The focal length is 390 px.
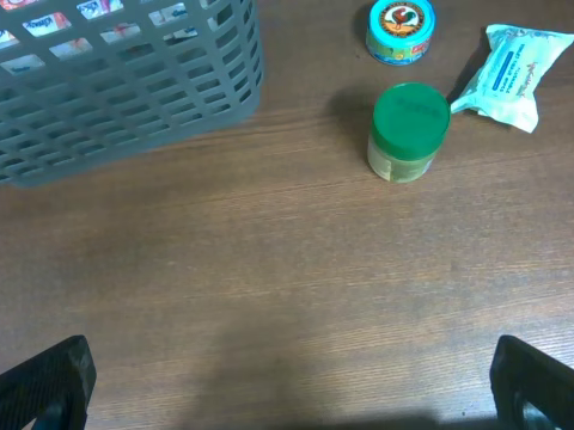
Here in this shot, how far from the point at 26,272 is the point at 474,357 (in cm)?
47.3

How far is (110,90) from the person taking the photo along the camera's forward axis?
0.327 meters

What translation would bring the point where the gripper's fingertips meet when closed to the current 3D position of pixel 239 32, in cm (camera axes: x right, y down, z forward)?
(-4.0, -18.2, 21.8)

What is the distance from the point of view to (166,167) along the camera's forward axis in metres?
0.448

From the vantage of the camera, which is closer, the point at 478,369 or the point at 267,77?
the point at 478,369

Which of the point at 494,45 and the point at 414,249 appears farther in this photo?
the point at 494,45

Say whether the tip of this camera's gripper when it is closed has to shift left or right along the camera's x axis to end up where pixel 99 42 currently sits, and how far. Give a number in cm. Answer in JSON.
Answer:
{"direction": "left", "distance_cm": 13.3}

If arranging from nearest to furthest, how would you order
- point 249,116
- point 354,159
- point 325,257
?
point 325,257, point 354,159, point 249,116

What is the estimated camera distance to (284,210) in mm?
414

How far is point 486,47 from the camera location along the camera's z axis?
0.438 m

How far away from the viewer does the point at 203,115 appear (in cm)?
41.8

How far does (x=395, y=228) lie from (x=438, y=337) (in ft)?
0.363

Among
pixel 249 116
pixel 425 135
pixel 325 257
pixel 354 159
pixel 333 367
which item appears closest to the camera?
pixel 425 135

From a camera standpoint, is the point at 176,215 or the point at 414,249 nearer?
the point at 414,249

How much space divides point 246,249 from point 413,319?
0.586ft

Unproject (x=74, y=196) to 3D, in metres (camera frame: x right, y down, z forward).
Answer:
(-0.247, -0.021, 0.454)

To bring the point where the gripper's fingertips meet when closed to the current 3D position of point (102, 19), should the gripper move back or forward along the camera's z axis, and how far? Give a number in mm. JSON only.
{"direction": "forward", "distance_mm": 158}

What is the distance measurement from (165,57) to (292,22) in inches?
9.30

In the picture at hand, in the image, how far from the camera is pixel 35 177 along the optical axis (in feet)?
1.459

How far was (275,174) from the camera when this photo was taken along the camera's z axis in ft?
1.402

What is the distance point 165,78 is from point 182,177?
0.435 ft

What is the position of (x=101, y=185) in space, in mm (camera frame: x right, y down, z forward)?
(-216, -34, 453)

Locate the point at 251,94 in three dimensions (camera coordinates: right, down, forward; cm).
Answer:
(-3.7, -12.7, 41.0)

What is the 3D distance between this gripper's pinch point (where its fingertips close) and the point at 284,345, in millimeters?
295

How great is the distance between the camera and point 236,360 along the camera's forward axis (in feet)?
1.240

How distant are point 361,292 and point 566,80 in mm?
323

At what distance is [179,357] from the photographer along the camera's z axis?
1.265 ft
